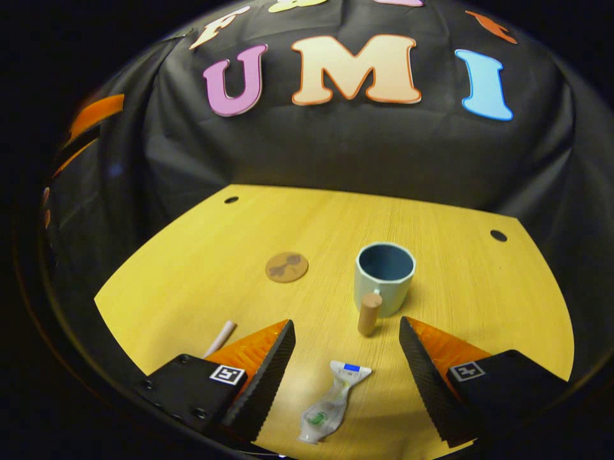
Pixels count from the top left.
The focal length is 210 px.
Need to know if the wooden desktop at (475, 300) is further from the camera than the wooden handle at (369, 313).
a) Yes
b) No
a

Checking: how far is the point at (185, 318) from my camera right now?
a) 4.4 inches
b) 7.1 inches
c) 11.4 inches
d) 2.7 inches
c

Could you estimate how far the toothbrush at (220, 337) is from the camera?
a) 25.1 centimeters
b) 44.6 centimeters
a

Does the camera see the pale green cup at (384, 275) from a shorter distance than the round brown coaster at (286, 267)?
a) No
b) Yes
b

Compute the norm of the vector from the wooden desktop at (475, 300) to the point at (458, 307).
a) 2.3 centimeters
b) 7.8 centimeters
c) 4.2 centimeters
c

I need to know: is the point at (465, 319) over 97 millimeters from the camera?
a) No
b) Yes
b

